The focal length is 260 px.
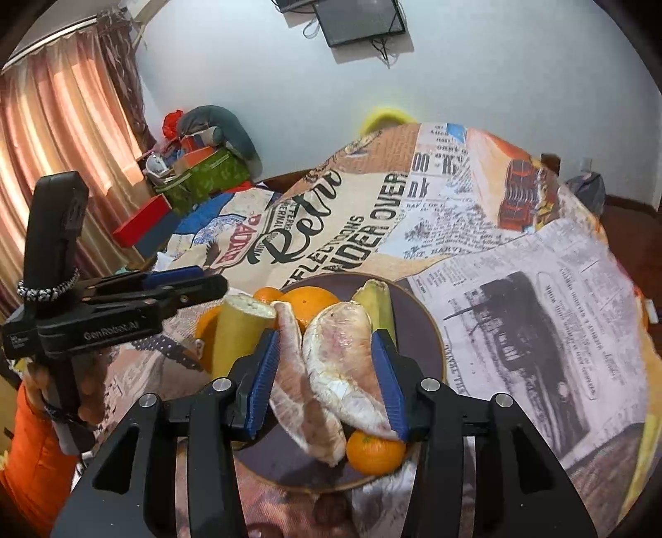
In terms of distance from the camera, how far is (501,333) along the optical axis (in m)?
0.16

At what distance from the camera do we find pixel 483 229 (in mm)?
266

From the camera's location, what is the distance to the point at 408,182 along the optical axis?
0.41 meters

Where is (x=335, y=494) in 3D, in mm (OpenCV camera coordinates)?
(7, 134, 113)

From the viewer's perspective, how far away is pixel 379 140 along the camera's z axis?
19.45 inches

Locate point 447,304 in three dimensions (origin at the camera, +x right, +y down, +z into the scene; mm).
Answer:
(103, 25, 196)

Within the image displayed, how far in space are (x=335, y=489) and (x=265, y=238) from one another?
340mm

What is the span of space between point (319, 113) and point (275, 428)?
1.49 m

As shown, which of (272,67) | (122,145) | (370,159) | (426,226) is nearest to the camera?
(426,226)

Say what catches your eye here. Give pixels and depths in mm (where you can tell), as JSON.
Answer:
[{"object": "mandarin", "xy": [375, 453], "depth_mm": 109}, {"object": "plate", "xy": [435, 331], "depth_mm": 171}, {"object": "orange sleeve", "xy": [33, 455]}, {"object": "peeled pomelo segment", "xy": [344, 364], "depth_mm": 135}]

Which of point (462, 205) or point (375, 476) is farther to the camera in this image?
point (462, 205)

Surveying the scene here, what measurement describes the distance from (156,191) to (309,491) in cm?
191.9

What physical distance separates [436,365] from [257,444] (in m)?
0.14

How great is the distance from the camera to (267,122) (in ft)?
4.48

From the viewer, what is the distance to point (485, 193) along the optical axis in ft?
1.07

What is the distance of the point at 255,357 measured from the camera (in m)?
0.10

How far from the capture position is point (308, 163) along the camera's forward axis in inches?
59.62

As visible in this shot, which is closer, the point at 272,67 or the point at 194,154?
the point at 272,67
